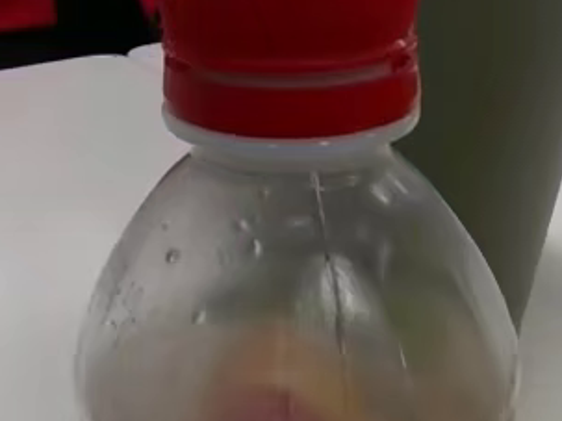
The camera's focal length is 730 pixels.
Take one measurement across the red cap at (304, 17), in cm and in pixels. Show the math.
Physical size ≈ 2.8 cm
Endpoints: (164, 17), (414, 17)
Apparent size = 414 - 164 = 250 px
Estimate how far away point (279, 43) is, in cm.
7.5
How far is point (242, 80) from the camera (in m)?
0.077
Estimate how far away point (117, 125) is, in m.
0.653
